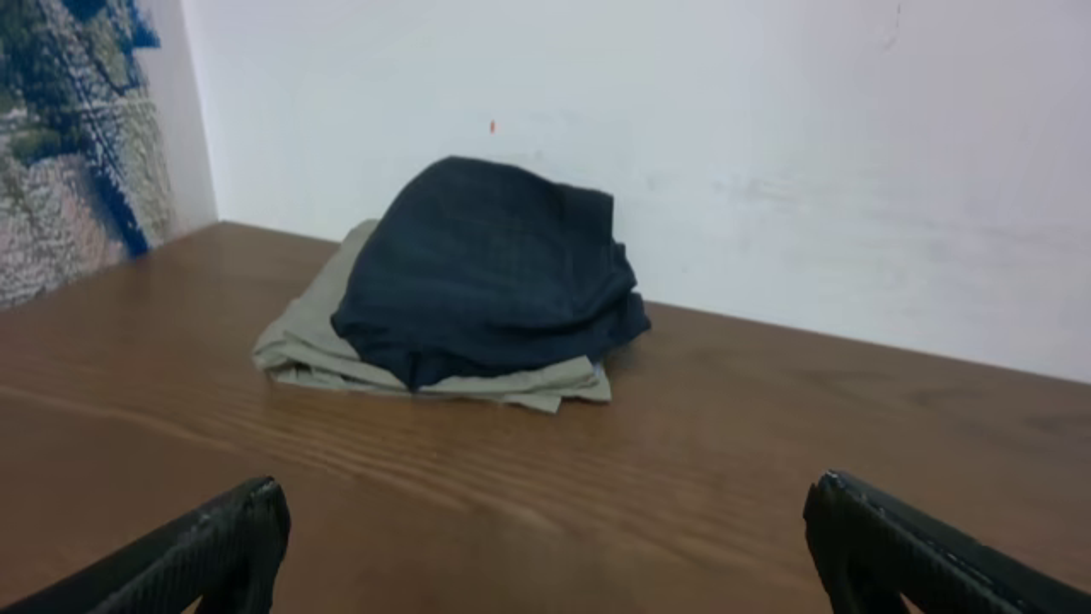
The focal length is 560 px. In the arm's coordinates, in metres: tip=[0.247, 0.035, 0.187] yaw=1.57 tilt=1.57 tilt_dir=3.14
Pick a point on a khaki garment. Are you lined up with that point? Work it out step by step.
Khaki garment: pixel (300, 352)
Spot straight below the gripper: below the picture
Error right in the picture ~ -0.166 m
Error up in the picture ~ 0.290 m
Picture right, in the arm's axes = (cos(yaw), sin(yaw)) = (cos(1.57), sin(1.57)) = (0.001, 1.000)
Picture up, in the arm's axes = (-sin(yaw), cos(yaw)) = (-1.000, 0.001)
Move = error right * picture right + error up * picture up = -0.166 * (0.001, 1.000) + 0.290 * (-1.000, 0.001) = (-0.290, -0.166) m
Goal = tip + move = (0.247, 0.035) + (-0.290, -0.166) = (-0.043, -0.131) m
Distance to move = sqrt((-0.290)**2 + (-0.166)**2) = 0.334 m
Lined up (within 0.02 m)? 0.334 >= 0.02, so no
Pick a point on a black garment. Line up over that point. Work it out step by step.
Black garment: pixel (490, 295)
Spot straight below the gripper: below the picture
Error right in the picture ~ -0.030 m
Error up in the picture ~ 0.327 m
Picture right, in the arm's axes = (cos(yaw), sin(yaw)) = (cos(1.57), sin(1.57)) = (0.001, 1.000)
Picture up, in the arm's axes = (-sin(yaw), cos(yaw)) = (-1.000, 0.001)
Move = error right * picture right + error up * picture up = -0.030 * (0.001, 1.000) + 0.327 * (-1.000, 0.001) = (-0.327, -0.030) m
Goal = tip + move = (0.247, 0.035) + (-0.327, -0.030) = (-0.080, 0.005) m
Distance to move = sqrt((-0.327)**2 + (-0.030)**2) = 0.328 m
Lined up to begin with (within 0.02 m)? 0.328 >= 0.02, so no
